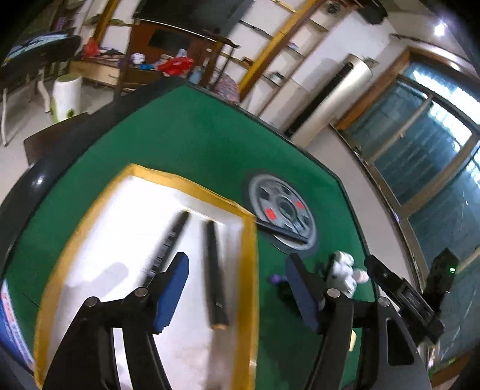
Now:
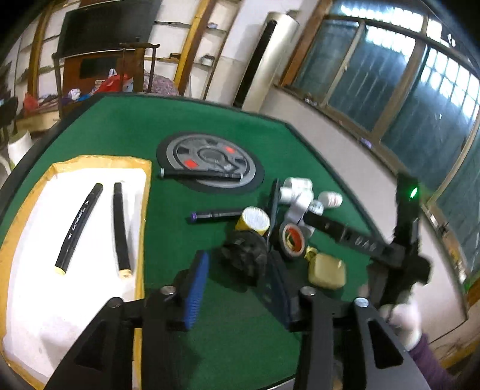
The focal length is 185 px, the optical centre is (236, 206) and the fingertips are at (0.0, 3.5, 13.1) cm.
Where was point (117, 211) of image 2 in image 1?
[212, 257]
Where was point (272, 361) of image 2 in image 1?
out of view
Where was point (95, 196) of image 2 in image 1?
[182, 228]
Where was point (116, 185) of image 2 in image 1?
[211, 225]
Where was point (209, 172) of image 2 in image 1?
[285, 230]
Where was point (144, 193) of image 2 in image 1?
[244, 248]
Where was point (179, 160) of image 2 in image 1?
[261, 207]
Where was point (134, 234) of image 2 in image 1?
[226, 286]
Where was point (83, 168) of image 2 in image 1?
[170, 187]
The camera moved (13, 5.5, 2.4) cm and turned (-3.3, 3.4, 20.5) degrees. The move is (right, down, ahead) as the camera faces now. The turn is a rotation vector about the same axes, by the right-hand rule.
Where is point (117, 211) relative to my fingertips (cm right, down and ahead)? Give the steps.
In image 1: (212, 257)
Lens distortion: too large to triangulate
Estimated depth ≈ 19.8 cm
Right of the camera ≈ -15.2 cm
Down from the camera ≈ 0.5 cm
From the fingertips = (right, down, depth) - fingertips = (-15.2, 0.5, 19.8) - (0.0, 3.5, 13.1) = (-15.2, -3.0, 6.7) cm
Between the fingers? no
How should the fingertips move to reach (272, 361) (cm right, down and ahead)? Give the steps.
In image 1: out of view, so can't triangulate
Estimated depth ≈ 14.7 cm
Right of the camera ≈ 3.9 cm
Down from the camera ≈ 17.0 cm
From the fingertips = (right, down, depth) - fingertips = (3.9, 17.0, 14.7) - (0.0, 3.5, 13.1) = (3.9, 13.5, 1.6) cm
Between the fingers? no
